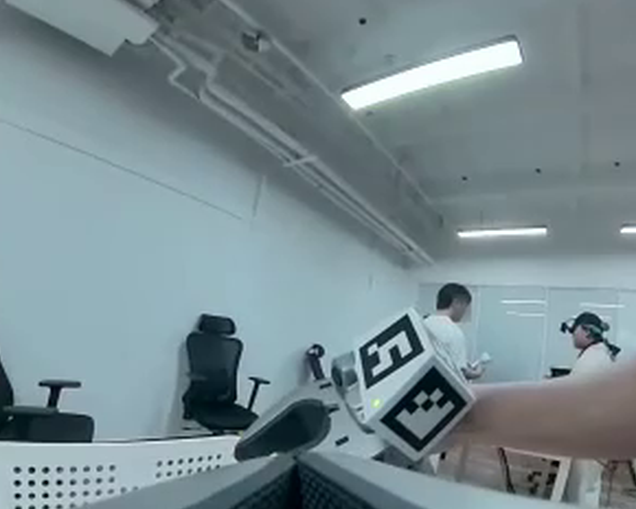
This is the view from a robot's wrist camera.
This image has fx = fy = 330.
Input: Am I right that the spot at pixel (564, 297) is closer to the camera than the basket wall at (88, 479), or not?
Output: Nope.
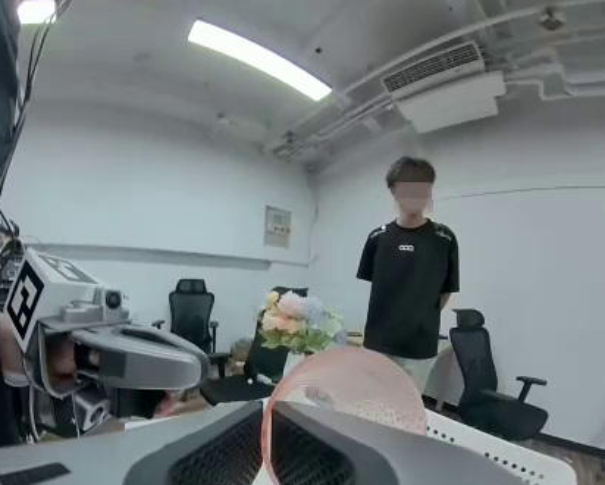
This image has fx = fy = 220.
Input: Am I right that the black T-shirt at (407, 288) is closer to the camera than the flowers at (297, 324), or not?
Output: Nope.
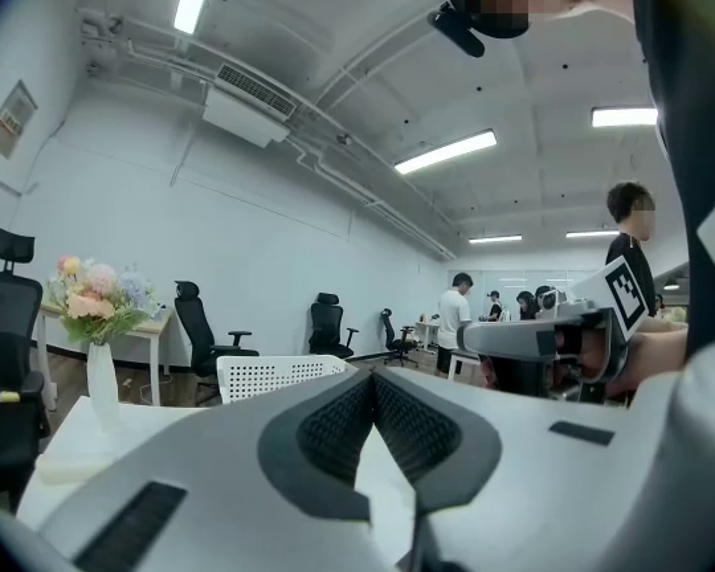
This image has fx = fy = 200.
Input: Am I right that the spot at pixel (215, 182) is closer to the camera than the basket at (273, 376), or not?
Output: Nope.
